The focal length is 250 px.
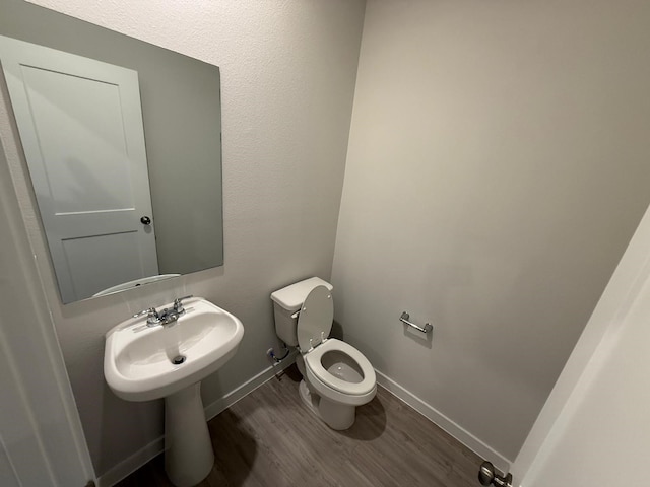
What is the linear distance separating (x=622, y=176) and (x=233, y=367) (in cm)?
205

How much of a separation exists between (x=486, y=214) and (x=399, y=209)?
0.45m

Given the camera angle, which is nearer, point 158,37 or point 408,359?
point 158,37

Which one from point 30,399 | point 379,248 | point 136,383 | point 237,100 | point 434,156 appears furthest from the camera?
point 379,248

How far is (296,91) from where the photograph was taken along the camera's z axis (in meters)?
1.29

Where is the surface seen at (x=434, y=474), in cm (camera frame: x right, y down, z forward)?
(59, 124, 133)

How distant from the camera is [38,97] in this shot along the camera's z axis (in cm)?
72

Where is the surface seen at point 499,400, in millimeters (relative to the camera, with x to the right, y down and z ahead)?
(941, 847, 1336)

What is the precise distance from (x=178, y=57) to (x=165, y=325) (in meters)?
1.07

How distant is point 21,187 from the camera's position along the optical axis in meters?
0.73

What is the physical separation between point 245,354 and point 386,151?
1.54 m

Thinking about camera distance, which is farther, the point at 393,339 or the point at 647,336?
the point at 393,339

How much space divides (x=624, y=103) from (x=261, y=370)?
2.21m

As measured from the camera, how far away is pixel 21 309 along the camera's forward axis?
0.30m

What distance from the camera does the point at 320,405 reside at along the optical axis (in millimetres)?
1520

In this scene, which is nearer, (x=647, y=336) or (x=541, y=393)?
(x=647, y=336)

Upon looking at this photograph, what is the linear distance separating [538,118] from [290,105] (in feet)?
3.69

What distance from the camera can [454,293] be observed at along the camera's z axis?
1385 mm

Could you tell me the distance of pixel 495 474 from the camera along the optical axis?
0.58 metres

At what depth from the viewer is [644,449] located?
0.30 meters

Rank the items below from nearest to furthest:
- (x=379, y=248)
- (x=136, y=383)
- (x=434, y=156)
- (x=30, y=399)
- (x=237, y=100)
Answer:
1. (x=30, y=399)
2. (x=136, y=383)
3. (x=237, y=100)
4. (x=434, y=156)
5. (x=379, y=248)

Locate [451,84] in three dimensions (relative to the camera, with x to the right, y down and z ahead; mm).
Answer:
(625, -786, 1224)

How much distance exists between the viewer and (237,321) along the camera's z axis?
112 centimetres
